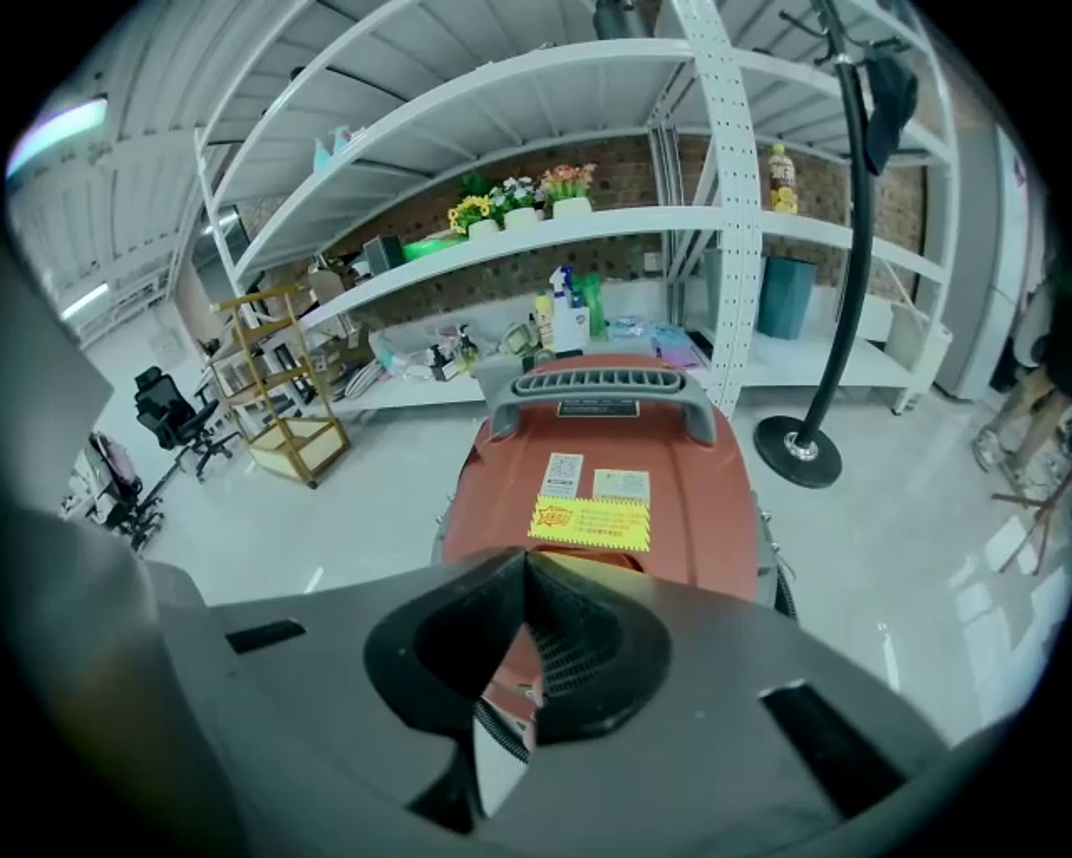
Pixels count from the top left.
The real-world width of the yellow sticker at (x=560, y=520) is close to 2.5 cm.
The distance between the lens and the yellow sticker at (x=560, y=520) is 13.8 cm.
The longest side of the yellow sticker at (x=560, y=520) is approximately 6.5 cm.
